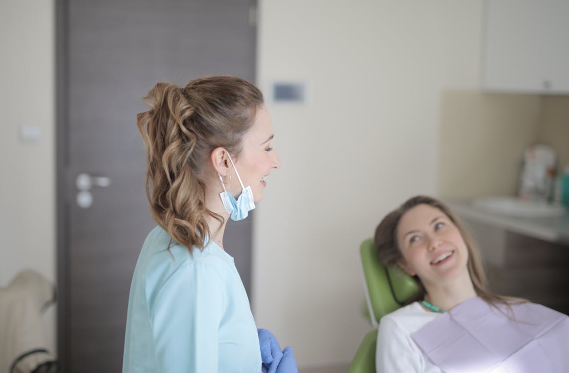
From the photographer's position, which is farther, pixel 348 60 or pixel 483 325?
pixel 348 60

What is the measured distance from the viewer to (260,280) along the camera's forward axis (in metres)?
2.78

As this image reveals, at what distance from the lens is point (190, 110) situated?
3.60ft

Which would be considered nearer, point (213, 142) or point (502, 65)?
point (213, 142)

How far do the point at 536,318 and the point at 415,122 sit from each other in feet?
4.84

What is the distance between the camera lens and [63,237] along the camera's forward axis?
2.55m

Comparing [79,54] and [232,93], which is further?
[79,54]

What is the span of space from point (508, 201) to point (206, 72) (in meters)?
1.69

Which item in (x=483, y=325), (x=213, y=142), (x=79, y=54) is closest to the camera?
(x=213, y=142)

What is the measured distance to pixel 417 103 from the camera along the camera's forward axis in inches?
114

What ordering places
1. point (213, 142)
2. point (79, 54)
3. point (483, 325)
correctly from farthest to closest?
1. point (79, 54)
2. point (483, 325)
3. point (213, 142)

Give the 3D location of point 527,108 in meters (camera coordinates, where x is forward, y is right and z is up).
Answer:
(3.10, 1.37, 0.44)

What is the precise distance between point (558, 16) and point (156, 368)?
8.11ft

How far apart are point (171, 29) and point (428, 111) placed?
1.38m

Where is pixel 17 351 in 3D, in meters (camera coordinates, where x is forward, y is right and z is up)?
(1.73, -0.84, -0.52)

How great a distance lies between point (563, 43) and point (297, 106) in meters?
1.28

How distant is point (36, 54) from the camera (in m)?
2.41

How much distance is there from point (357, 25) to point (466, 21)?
2.01ft

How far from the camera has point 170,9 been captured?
254 cm

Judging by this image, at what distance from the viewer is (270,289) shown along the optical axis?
2.79 meters

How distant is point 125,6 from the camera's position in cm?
250

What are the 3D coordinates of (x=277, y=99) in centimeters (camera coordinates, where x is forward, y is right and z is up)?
(267, -3, 42)

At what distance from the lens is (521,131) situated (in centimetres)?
311
